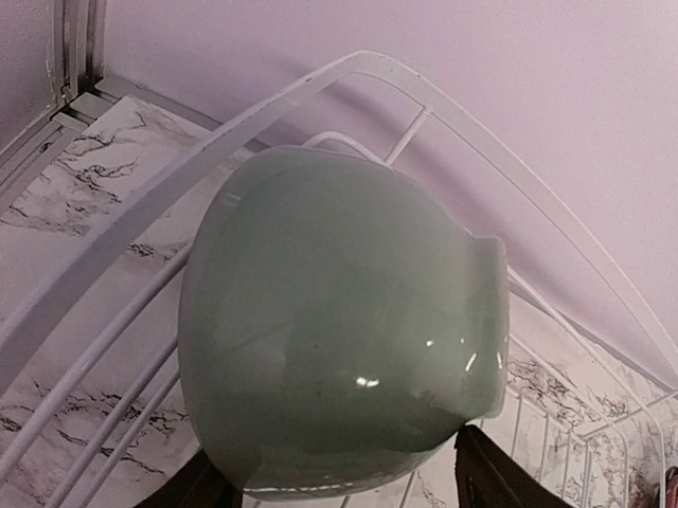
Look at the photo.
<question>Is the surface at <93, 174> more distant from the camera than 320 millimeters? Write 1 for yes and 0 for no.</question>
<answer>0</answer>
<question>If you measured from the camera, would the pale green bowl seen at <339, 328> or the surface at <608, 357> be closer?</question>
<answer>pale green bowl seen at <339, 328></answer>
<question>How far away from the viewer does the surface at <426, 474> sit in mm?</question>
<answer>168</answer>
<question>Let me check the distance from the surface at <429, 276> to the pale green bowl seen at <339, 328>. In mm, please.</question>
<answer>24</answer>
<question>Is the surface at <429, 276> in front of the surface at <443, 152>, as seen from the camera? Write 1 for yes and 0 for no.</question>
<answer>1</answer>
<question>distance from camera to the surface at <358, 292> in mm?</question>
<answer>71</answer>
